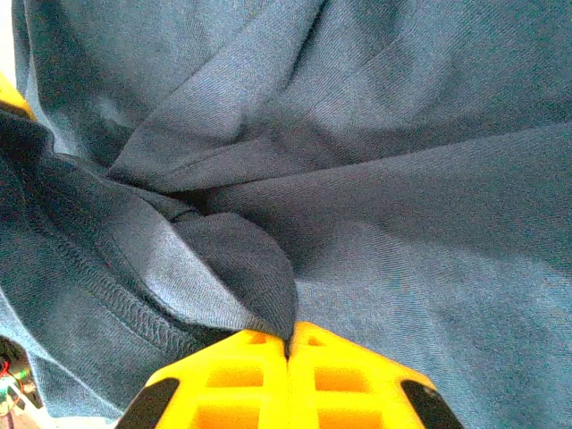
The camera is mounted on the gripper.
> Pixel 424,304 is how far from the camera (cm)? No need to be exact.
13
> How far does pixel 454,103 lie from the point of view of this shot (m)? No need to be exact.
0.10
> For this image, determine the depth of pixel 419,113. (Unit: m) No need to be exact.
0.11
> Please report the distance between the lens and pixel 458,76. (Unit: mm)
100
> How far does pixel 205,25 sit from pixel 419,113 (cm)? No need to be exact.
8
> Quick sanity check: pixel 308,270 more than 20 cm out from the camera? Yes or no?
no
